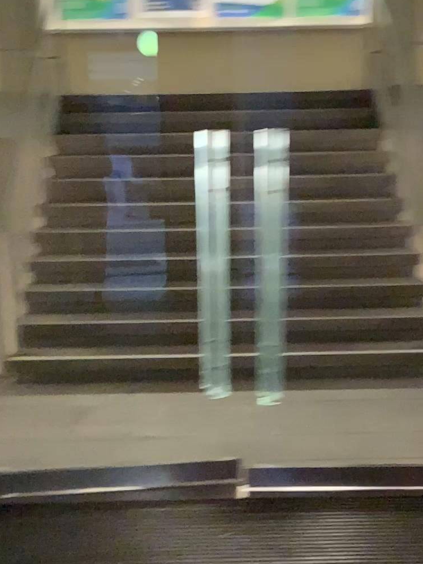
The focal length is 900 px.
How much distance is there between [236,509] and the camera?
3.76m

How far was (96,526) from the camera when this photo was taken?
11.9 feet

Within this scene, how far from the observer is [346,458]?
164 inches

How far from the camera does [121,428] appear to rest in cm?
465

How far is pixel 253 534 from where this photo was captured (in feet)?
11.5
